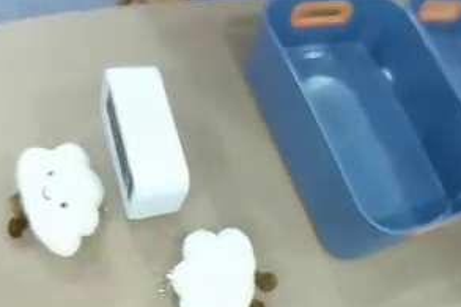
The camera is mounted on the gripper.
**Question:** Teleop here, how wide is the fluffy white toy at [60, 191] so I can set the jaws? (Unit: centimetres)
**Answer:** 7.1 centimetres.

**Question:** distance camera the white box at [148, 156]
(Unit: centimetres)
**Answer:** 47.3 centimetres.

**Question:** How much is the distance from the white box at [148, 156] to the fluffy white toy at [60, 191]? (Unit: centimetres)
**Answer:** 8.0 centimetres.

